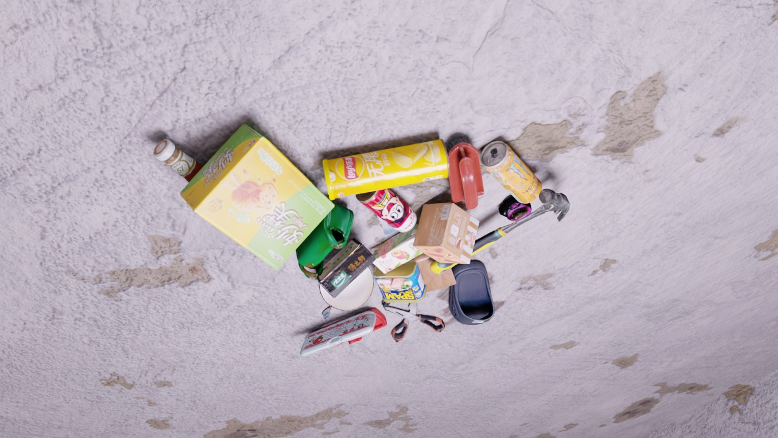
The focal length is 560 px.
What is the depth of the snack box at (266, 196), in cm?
93.2
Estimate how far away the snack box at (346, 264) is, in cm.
109.6
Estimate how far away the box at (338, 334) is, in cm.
137.9
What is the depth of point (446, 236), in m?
1.06
